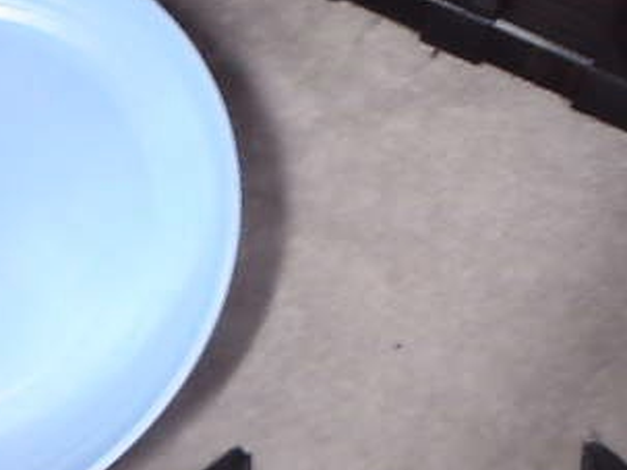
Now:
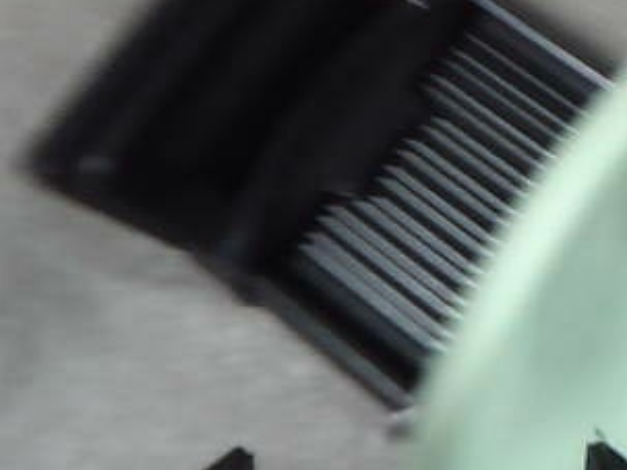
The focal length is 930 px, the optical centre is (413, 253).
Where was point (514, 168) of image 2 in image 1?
out of view
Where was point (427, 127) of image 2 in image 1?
out of view
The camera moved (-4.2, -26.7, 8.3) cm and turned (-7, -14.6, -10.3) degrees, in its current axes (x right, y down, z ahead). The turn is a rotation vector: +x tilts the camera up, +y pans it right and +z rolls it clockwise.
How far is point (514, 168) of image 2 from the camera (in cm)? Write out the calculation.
Same point in image 1: out of view, so can't triangulate
Depth by eye: about 26.5 cm
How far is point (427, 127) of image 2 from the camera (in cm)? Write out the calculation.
Same point in image 1: out of view, so can't triangulate
Depth by eye: about 27.0 cm
